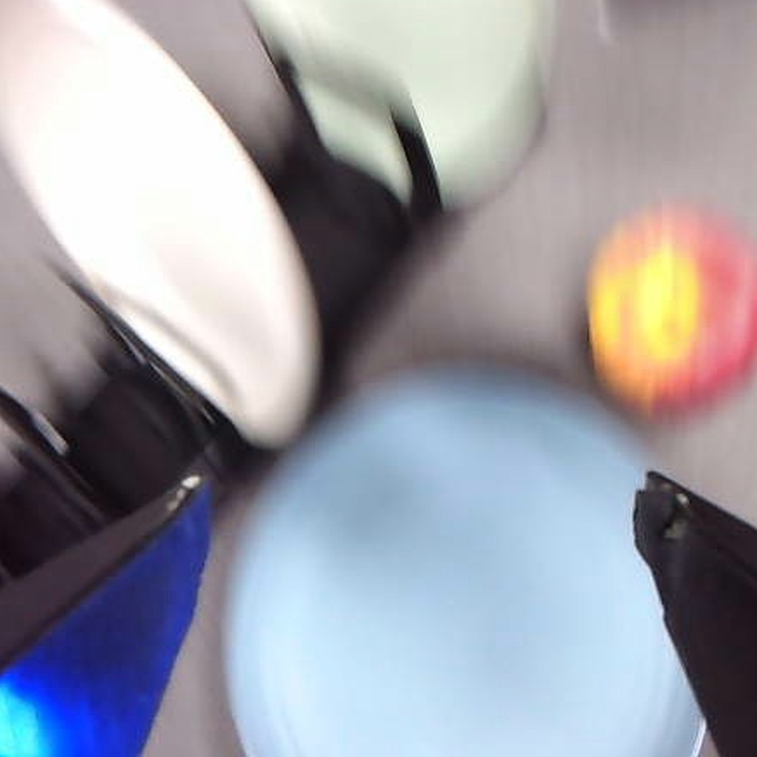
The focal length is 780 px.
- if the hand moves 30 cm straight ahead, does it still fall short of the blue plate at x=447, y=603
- No.
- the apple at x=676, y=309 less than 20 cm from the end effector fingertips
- Yes.
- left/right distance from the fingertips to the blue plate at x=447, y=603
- Maybe 0.9 cm to the right.
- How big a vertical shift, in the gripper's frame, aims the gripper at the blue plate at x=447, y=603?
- Should be 14.5 cm down.
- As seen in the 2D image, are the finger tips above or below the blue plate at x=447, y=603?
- The finger tips appear above the blue plate at x=447, y=603 in the 2D image.
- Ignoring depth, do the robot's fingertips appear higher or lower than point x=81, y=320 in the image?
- The robot's fingertips are lower in the image.
